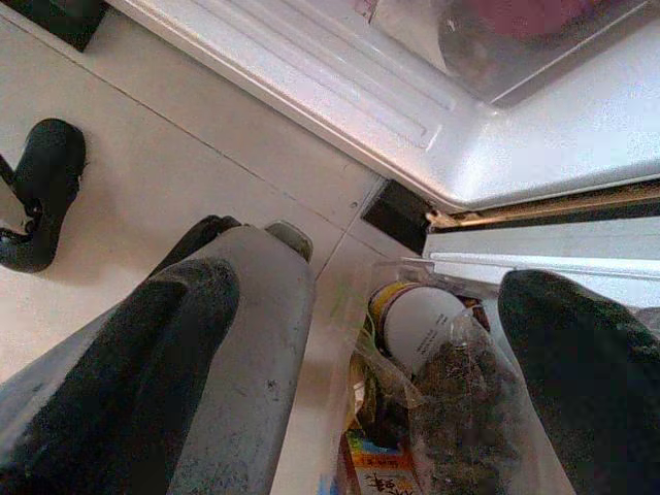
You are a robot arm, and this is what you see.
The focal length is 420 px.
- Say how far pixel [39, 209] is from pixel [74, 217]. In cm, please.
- roughly 5.0 centimetres
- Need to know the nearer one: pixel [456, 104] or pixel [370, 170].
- pixel [456, 104]
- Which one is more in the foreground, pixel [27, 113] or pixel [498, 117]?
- pixel [498, 117]
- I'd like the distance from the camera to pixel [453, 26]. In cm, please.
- roughly 43.5 centimetres
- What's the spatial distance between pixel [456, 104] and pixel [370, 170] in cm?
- roughly 15.1 centimetres
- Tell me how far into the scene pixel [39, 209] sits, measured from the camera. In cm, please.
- roughly 51.9 centimetres
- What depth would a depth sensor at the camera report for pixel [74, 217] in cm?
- roughly 56.7 centimetres
